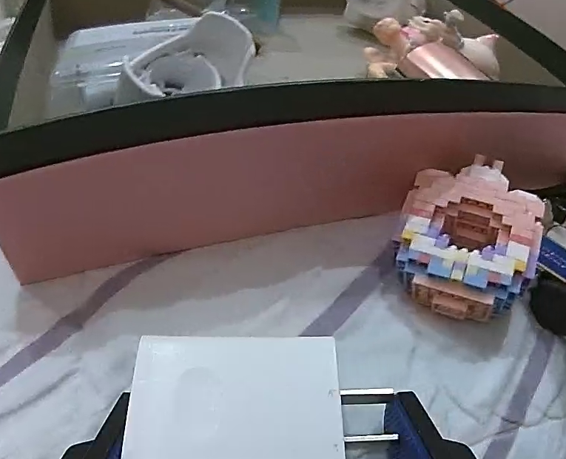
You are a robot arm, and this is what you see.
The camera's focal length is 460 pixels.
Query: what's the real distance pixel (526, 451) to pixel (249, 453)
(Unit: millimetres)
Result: 89 mm
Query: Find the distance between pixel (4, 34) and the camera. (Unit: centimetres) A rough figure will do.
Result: 97 cm
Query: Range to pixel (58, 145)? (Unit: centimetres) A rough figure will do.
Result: 11 cm
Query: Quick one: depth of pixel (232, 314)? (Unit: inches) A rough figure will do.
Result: 5 in
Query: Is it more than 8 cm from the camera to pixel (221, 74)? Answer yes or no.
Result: yes
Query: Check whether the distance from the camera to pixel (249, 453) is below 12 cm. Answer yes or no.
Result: yes
